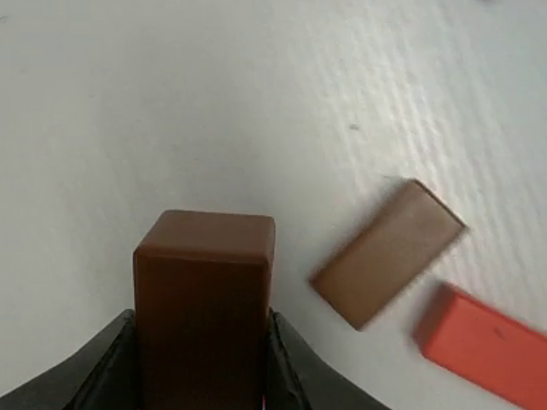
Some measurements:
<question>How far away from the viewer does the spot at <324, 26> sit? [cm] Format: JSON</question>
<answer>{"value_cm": 25.5}</answer>
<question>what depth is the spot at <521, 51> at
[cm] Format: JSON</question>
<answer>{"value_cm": 24.9}</answer>
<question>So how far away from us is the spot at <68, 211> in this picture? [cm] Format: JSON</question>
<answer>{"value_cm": 26.9}</answer>
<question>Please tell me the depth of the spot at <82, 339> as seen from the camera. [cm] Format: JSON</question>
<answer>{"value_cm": 27.1}</answer>
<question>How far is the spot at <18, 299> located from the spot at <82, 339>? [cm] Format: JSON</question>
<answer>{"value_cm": 3.9}</answer>
